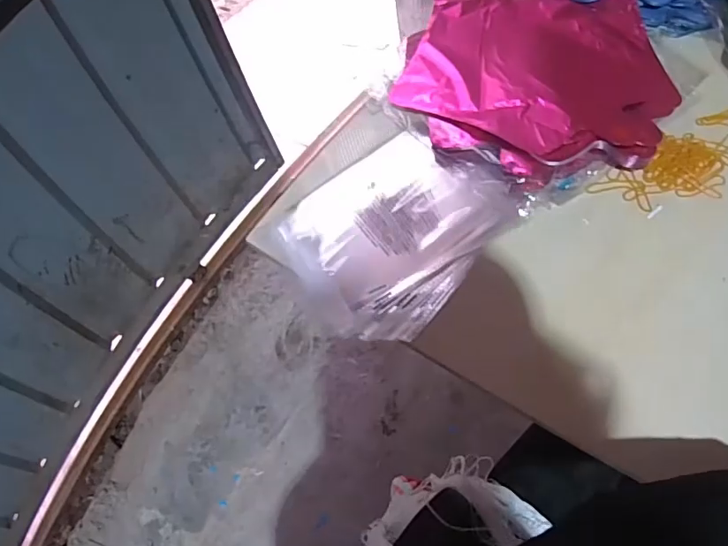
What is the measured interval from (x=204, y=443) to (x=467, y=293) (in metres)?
1.08

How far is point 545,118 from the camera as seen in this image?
427mm

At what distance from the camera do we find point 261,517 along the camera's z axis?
117.7 centimetres

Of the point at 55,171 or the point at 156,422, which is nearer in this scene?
the point at 55,171

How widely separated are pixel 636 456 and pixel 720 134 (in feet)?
1.07

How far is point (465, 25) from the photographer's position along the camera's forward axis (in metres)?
0.52

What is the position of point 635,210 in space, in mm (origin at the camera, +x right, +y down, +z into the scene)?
(222, -56, 409)

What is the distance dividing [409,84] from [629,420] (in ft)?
1.15

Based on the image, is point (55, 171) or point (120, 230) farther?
point (120, 230)

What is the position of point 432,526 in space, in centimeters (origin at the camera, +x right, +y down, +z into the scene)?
(5.7, 24.2, 47.9)

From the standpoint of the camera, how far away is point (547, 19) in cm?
50.6

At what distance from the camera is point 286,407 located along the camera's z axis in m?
1.27

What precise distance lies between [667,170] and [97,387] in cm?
142.8

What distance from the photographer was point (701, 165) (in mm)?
415

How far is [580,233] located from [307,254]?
224 mm

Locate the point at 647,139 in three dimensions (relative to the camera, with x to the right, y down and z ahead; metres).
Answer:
(0.234, -0.119, 0.405)

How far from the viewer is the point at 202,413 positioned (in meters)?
1.33

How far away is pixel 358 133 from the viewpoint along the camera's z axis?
19.48 inches

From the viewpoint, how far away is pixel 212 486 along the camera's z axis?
1.24 m

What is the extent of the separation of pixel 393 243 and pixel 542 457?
0.27 metres
